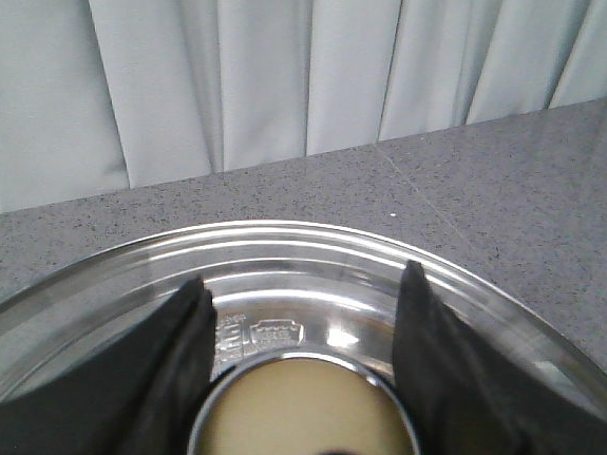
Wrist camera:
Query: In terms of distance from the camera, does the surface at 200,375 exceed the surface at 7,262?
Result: no
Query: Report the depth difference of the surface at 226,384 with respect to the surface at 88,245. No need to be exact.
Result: around -34 cm
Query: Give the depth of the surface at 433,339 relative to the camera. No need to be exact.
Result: around 10 cm
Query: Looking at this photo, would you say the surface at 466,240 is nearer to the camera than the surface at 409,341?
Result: no
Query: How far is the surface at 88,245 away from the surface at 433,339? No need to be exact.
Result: around 41 cm
